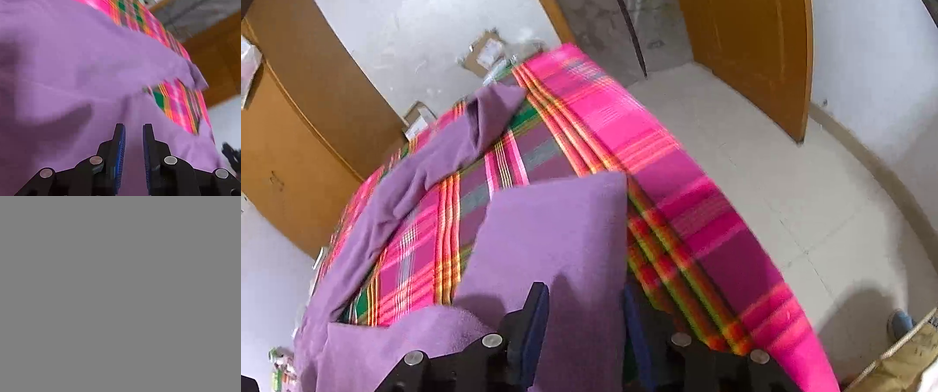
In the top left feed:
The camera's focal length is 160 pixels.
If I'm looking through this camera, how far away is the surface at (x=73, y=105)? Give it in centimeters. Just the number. 18.6
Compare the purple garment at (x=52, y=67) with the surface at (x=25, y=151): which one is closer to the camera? surface at (x=25, y=151)
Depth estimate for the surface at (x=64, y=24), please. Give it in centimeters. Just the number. 21.9
